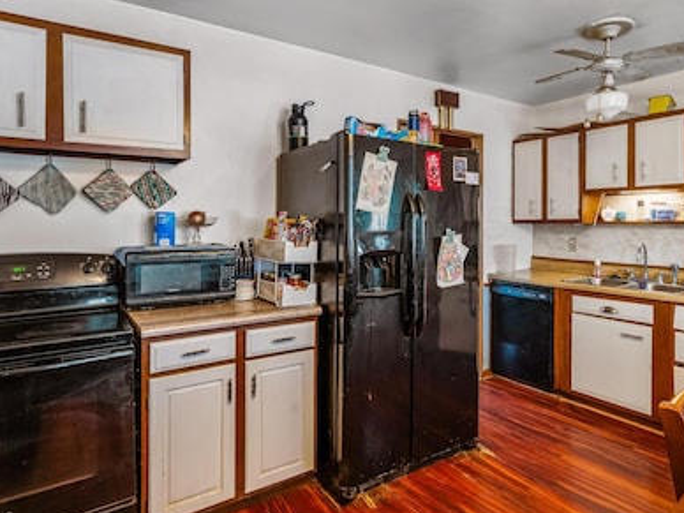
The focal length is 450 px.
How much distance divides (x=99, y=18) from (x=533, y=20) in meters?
2.31

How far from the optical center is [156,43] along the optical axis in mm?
2386

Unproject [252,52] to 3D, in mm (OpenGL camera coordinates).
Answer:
(-531, 1272, -2780)

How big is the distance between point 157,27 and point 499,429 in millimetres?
3185

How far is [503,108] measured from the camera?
3.94 meters

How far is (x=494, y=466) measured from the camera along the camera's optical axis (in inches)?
100

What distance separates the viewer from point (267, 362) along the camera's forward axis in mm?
2265

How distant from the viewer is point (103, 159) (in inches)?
96.1

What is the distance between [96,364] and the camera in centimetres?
187

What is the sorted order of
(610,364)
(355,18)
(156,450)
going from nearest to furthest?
(156,450) < (355,18) < (610,364)

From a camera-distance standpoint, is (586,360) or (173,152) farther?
(586,360)

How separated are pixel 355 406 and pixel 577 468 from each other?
4.29ft

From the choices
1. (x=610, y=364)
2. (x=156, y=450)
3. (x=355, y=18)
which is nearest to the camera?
(x=156, y=450)

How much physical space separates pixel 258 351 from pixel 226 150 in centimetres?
123

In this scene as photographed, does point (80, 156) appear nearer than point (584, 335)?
Yes

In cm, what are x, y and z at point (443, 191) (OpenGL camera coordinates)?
(59, 38, -250)

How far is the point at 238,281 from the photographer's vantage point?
8.49ft

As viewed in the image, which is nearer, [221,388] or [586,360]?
[221,388]

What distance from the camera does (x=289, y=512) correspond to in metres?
2.29

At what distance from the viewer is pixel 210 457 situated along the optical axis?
2.16 meters

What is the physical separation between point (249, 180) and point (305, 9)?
104 cm

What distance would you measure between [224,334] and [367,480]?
3.42 feet

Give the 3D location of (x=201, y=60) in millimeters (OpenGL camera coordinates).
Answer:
(-791, 1144, -2647)
